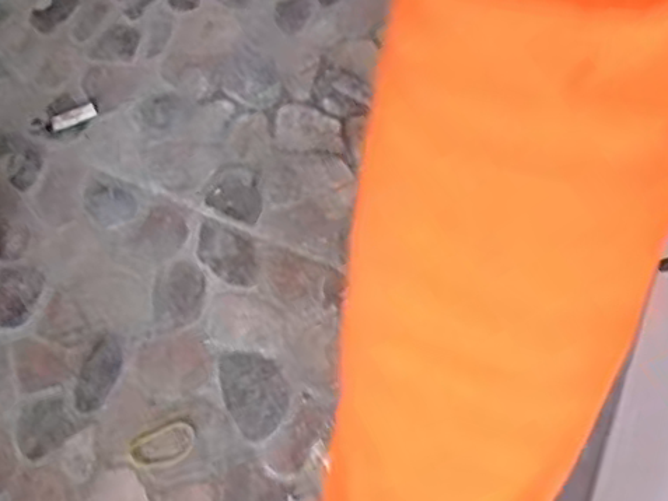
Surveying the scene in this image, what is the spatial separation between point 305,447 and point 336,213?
0.15 meters

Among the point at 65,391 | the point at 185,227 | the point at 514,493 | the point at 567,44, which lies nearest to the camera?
the point at 567,44

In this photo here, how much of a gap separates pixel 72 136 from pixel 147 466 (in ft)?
0.74

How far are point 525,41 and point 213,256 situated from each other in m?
0.33

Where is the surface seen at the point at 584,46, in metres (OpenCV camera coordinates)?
(0.060, -0.049, 0.203)

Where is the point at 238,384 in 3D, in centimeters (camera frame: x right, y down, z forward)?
(-5.5, 7.7, 47.2)

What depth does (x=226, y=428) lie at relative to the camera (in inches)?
18.13

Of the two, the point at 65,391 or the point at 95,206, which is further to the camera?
the point at 95,206

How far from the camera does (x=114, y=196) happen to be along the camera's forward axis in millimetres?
522

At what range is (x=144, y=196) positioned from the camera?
523mm

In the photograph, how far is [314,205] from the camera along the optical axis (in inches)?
20.66

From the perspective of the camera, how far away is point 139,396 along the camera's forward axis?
0.47 m

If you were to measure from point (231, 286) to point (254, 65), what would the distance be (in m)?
0.17

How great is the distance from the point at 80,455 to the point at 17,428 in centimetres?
4.1

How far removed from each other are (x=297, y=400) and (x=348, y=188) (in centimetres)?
14.3

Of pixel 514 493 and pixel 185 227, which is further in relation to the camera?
pixel 185 227

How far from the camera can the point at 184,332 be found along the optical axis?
0.49 meters

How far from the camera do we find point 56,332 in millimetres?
484

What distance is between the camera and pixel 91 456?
45.1cm

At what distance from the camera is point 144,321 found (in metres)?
0.49

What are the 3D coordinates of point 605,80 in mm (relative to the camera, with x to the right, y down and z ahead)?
(67, -42, 209)

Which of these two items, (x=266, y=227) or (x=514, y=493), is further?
(x=266, y=227)

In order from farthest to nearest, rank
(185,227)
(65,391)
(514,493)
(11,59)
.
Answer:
(11,59) → (185,227) → (65,391) → (514,493)
